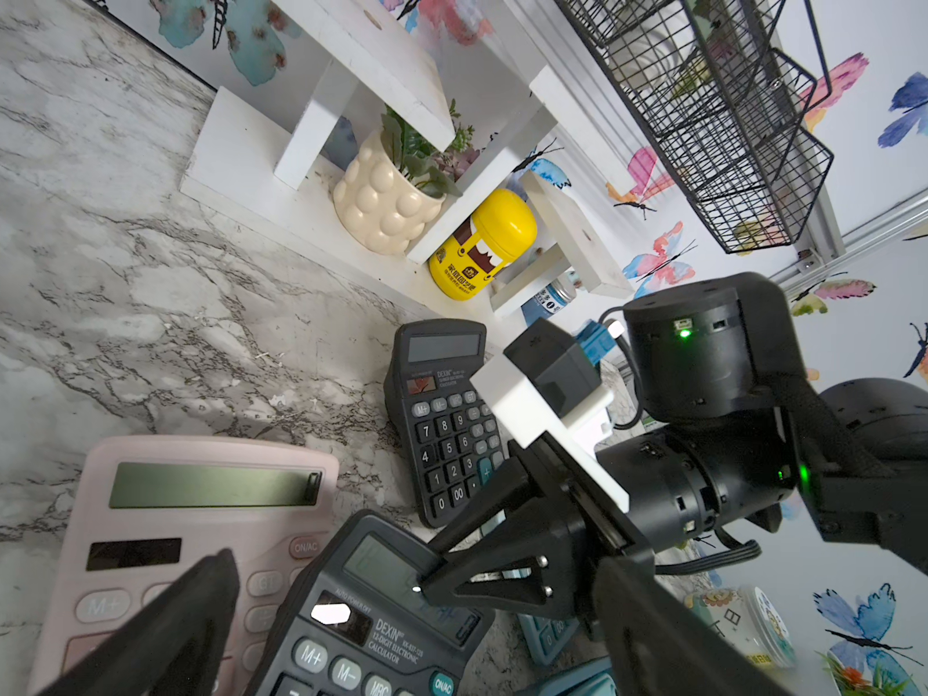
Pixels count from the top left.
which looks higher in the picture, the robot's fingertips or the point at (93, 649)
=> the robot's fingertips
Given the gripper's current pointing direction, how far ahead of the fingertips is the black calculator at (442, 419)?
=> 19.4 centimeters
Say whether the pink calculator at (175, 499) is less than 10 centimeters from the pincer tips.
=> nope
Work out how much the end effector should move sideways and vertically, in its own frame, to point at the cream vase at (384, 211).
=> 2.9 centimeters left, 3.3 centimeters up
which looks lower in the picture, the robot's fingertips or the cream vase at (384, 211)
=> the robot's fingertips
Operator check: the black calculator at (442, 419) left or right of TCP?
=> right
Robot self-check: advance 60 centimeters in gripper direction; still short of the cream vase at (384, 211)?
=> nope
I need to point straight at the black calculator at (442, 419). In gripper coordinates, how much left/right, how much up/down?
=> 2.2 centimeters right, 9.5 centimeters down
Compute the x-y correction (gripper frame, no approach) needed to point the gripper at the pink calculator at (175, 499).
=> 11.1 centimeters left, 4.9 centimeters down
